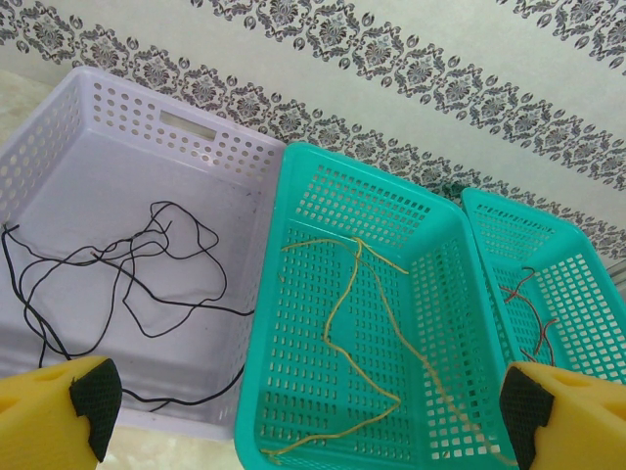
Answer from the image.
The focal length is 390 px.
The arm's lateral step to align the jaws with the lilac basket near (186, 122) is 0.148 m left.
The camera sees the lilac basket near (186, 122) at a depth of 0.459 m.
